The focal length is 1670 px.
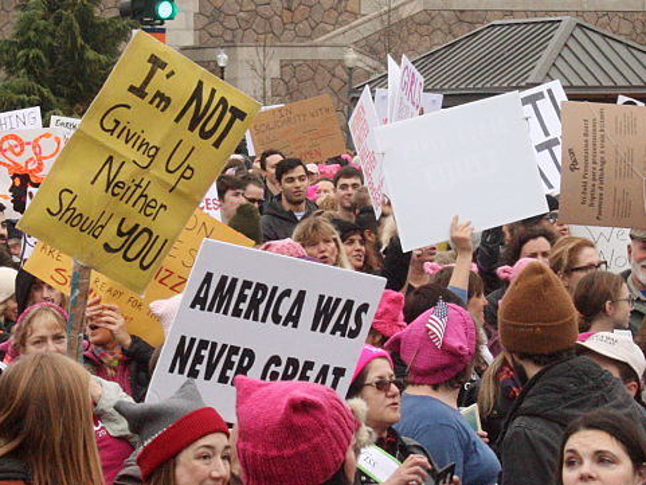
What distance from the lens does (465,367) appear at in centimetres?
546

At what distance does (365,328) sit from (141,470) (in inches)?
50.8

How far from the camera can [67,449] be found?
4.04 m

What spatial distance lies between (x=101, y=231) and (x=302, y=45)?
36303mm

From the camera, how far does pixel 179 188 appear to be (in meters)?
5.88

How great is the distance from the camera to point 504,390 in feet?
18.4

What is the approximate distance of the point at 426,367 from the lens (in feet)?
17.8

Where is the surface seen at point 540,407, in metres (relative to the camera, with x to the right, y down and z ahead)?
(0.57, 0.43, 4.44)

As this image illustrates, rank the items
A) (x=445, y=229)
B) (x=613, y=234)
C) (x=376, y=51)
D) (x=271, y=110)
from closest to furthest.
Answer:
(x=445, y=229)
(x=613, y=234)
(x=271, y=110)
(x=376, y=51)

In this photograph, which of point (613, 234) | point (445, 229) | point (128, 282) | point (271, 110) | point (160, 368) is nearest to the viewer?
point (160, 368)

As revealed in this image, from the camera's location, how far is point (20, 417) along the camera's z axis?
403 centimetres

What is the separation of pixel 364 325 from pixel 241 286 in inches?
15.5

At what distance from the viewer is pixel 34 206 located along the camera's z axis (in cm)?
569

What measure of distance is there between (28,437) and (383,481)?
1.06m

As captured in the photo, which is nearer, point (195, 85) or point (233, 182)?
point (195, 85)

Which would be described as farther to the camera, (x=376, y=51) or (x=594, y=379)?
(x=376, y=51)

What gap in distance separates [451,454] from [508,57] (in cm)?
1383

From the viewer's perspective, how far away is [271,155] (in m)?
14.0

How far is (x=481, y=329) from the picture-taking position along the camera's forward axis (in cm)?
696

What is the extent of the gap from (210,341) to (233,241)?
1941mm

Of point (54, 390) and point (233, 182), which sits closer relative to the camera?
point (54, 390)

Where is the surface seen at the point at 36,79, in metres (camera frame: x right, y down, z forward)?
(-5.23, -2.98, 30.35)

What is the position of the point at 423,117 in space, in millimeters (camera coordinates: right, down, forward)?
(497, -619, 8363)
